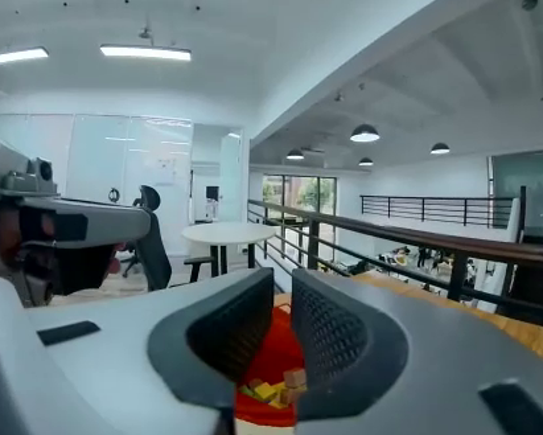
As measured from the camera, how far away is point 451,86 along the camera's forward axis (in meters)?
2.862

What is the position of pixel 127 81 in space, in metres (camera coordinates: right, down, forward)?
(-2.670, -2.287, 2.625)

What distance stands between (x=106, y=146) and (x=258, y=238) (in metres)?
3.203

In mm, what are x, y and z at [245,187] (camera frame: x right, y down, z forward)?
(-515, -576, 3807)

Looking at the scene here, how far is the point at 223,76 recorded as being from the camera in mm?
3159

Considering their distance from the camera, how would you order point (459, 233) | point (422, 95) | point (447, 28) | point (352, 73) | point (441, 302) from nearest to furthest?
point (441, 302) → point (352, 73) → point (447, 28) → point (422, 95) → point (459, 233)

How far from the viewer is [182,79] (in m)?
2.949

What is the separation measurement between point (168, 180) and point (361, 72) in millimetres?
3317

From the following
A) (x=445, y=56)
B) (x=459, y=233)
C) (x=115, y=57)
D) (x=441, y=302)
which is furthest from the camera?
(x=459, y=233)

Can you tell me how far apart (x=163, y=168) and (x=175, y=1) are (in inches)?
103.96

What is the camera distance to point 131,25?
6.045ft

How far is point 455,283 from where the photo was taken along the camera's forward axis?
2.344 ft

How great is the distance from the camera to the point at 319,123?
578.6 centimetres

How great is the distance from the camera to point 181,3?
1632 millimetres

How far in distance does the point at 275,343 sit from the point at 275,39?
11.847ft

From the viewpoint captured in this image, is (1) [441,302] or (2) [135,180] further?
(2) [135,180]

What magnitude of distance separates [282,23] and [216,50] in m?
1.314

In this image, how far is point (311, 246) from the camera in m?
1.937

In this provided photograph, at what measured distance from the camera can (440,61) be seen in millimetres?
2224

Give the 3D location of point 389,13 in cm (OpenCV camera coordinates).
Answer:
(71.0, -118.4, 68.6)

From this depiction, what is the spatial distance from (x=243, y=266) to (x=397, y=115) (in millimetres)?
5788

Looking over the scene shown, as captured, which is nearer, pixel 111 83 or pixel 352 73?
pixel 352 73

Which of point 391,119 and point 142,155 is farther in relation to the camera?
point 391,119
